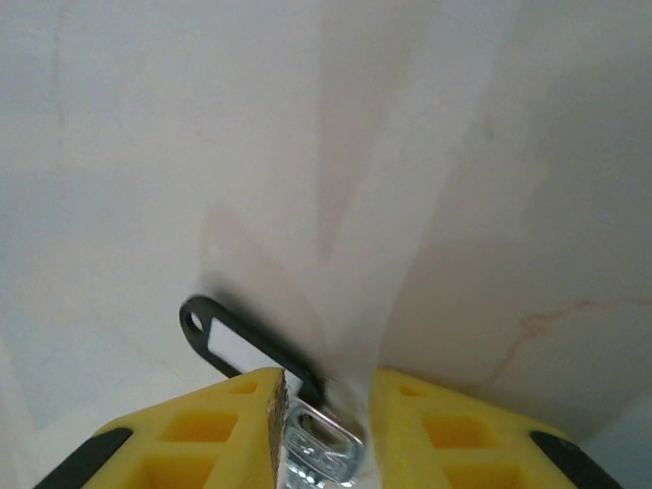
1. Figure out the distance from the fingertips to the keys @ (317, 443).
Approximately 23mm.
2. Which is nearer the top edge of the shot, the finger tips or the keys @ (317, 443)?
The finger tips.
